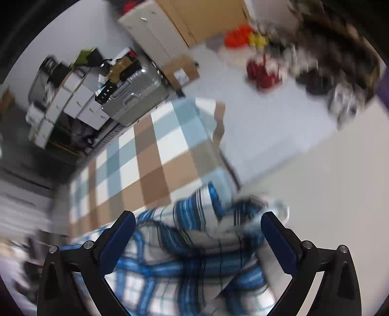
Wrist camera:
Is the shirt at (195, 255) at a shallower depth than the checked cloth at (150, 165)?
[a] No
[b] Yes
b
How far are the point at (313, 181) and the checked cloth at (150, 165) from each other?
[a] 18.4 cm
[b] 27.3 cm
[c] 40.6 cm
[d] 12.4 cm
b
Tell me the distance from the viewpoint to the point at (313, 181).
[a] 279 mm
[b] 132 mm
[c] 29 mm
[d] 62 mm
b
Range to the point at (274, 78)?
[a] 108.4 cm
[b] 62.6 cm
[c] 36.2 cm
b
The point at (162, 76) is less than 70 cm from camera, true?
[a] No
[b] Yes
a
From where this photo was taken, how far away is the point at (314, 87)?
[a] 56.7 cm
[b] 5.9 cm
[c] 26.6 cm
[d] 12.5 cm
a
